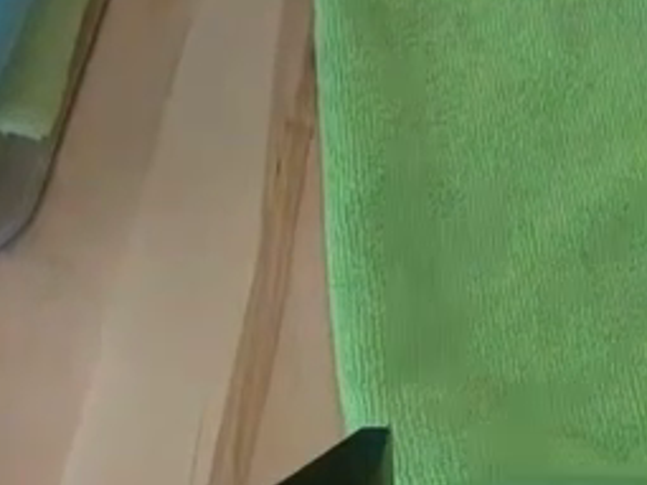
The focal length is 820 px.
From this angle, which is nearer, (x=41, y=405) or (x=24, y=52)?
(x=41, y=405)

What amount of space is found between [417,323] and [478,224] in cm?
4.1

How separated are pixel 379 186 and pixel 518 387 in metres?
0.084

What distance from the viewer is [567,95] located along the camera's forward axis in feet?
0.952

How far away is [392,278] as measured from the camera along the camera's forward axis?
0.270 m

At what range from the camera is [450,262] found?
0.269m

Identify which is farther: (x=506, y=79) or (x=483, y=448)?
(x=506, y=79)

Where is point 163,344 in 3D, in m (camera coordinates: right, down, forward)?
(-0.049, 0.033, 0.273)

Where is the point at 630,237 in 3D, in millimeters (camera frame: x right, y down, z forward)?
(102, -2, 263)

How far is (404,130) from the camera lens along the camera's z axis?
0.294 m

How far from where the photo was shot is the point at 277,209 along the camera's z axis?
28.8 cm

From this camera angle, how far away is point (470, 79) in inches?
11.76

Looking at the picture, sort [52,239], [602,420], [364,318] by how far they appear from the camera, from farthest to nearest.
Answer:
[52,239] > [364,318] > [602,420]

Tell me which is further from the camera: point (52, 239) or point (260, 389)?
point (52, 239)

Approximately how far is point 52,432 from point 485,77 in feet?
0.614

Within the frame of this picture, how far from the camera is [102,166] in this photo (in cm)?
30.5

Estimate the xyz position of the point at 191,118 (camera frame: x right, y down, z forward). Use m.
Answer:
(-0.045, -0.043, 0.309)

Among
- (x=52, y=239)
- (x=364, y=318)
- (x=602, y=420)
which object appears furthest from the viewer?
(x=52, y=239)

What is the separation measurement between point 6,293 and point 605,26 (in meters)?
0.228

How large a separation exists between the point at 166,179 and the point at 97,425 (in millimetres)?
86

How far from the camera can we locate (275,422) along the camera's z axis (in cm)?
25.6

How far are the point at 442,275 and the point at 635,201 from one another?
7.1 centimetres

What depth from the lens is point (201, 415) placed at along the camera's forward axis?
0.855ft
